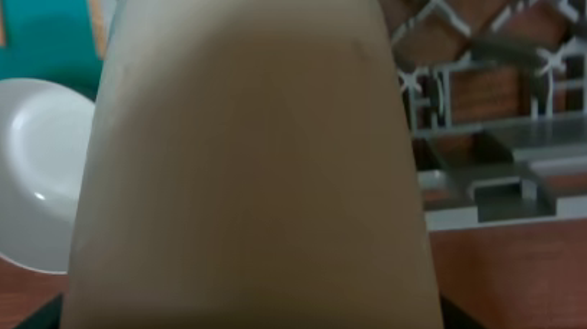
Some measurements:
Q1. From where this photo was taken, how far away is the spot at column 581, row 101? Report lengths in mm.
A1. The camera sees the spot at column 581, row 101 at a depth of 260 millimeters.

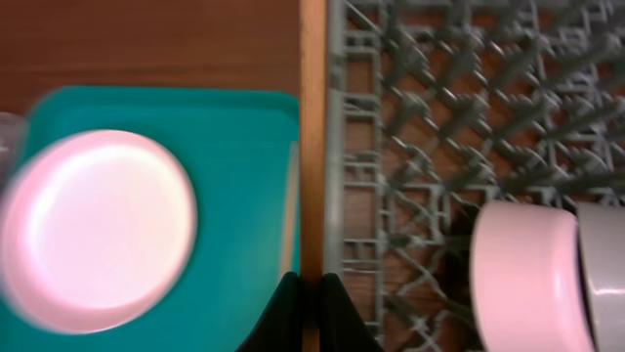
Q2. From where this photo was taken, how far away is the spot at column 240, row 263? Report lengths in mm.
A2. The camera sees the spot at column 240, row 263 at a depth of 300 millimeters.

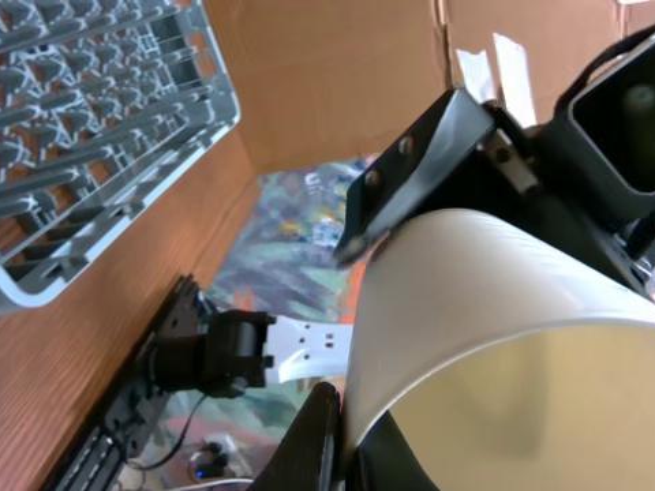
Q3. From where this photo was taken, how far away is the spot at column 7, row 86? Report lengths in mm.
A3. The camera sees the spot at column 7, row 86 at a depth of 410 millimeters.

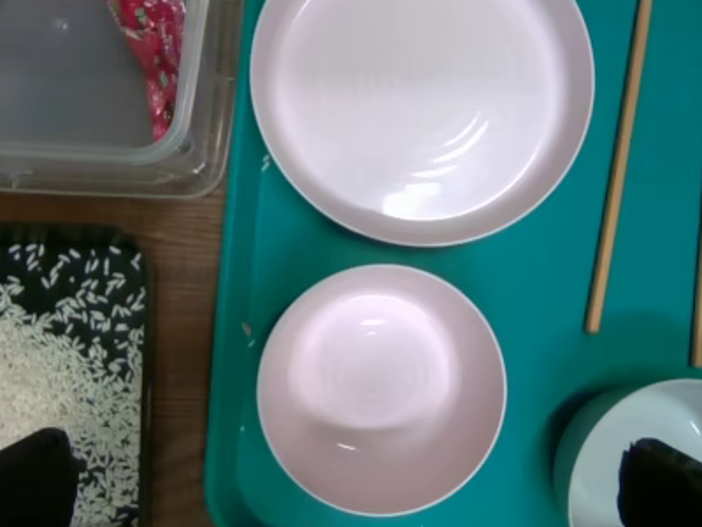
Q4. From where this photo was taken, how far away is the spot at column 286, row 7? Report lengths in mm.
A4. The camera sees the spot at column 286, row 7 at a depth of 305 millimeters.

